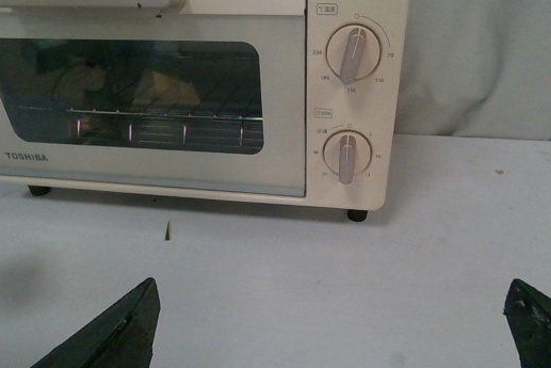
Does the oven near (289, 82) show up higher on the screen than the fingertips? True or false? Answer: true
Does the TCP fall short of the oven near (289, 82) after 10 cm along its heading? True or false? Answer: true
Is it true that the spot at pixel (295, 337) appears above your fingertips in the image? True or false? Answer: false
